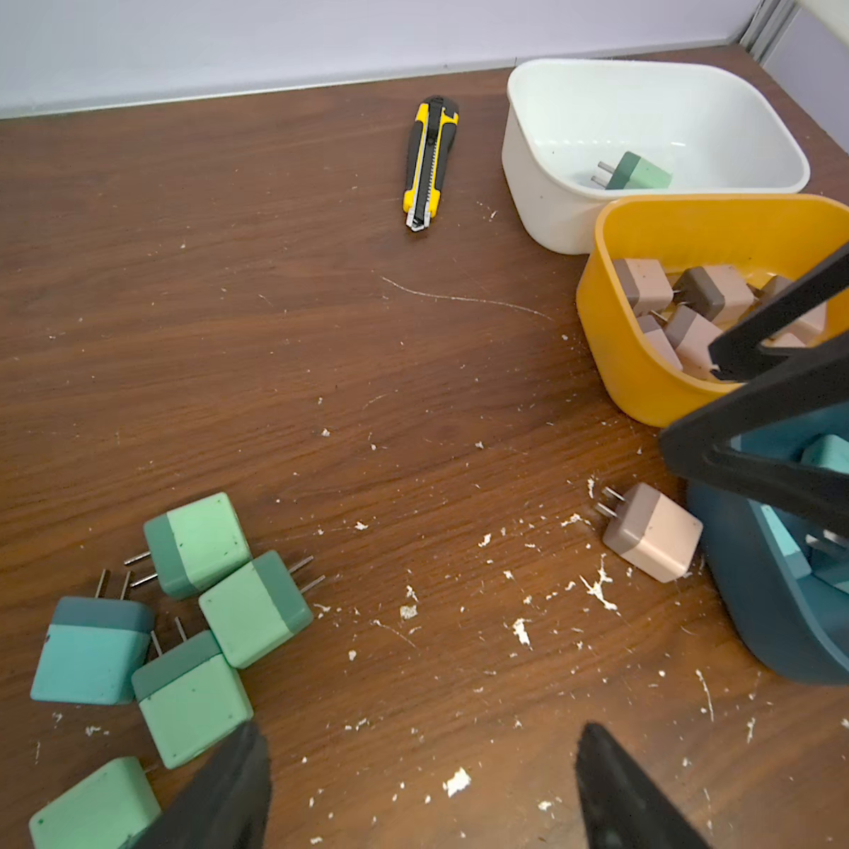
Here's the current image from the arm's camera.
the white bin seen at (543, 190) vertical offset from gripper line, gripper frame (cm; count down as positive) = -9.7
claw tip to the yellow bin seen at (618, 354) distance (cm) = 29.6
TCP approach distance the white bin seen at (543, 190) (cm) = 35.9
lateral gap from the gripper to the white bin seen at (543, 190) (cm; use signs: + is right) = +10.0
